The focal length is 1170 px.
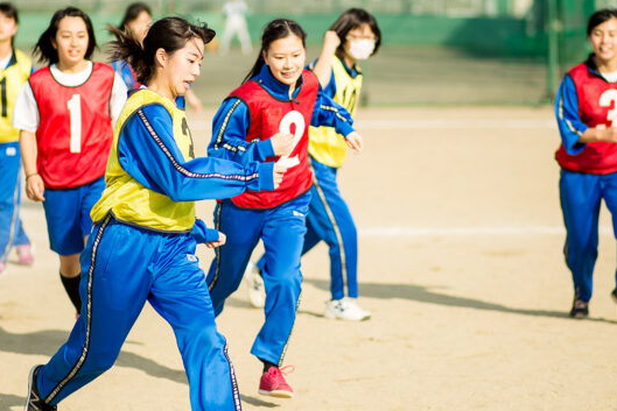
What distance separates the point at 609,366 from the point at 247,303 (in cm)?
258

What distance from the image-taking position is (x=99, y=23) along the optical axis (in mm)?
29349

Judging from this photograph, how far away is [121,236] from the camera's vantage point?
14.8 ft

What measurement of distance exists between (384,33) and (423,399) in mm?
28275

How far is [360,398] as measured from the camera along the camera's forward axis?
5657 mm

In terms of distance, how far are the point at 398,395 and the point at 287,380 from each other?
61 centimetres

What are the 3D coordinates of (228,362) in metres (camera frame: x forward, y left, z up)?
(4.51, 0.31, -0.61)

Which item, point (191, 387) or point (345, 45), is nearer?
point (191, 387)

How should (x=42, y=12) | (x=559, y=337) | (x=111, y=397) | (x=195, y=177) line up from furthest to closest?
1. (x=42, y=12)
2. (x=559, y=337)
3. (x=111, y=397)
4. (x=195, y=177)

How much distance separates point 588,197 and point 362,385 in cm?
214

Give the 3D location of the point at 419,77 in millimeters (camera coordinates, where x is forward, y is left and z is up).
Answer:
(27012, -2549, 2953)

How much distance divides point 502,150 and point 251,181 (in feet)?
36.1

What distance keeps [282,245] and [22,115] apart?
177 cm

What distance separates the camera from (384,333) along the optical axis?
692cm

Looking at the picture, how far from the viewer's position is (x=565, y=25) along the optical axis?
2328cm

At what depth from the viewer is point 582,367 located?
20.3 feet

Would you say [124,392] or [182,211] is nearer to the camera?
[182,211]

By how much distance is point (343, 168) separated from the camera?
1352cm

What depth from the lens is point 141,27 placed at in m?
8.53

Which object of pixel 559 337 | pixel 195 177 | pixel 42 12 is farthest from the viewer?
pixel 42 12

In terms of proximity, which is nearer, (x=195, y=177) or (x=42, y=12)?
(x=195, y=177)

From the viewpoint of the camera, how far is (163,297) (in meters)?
4.52

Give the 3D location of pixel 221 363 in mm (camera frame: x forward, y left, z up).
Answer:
(4476, 334, -606)
